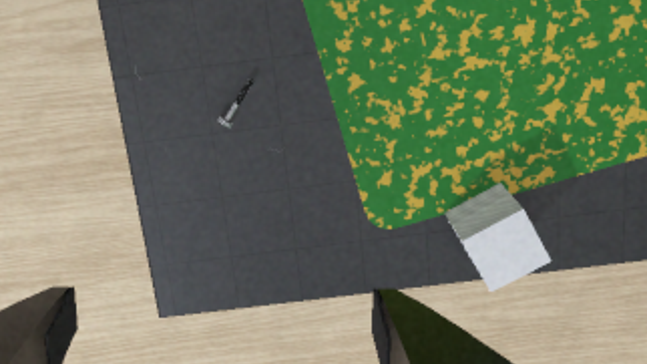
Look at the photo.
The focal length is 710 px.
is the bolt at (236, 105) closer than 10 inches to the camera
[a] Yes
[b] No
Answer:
[b] No
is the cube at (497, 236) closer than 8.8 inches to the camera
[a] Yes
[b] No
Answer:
[b] No
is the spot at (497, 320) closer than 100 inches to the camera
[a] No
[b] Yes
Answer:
[b] Yes
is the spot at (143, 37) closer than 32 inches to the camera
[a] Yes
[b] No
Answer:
[a] Yes
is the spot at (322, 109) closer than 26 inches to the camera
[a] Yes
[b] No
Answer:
[a] Yes
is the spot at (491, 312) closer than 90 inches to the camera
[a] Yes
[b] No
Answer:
[a] Yes
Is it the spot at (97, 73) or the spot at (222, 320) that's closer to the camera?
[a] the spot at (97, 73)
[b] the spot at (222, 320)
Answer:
[a] the spot at (97, 73)
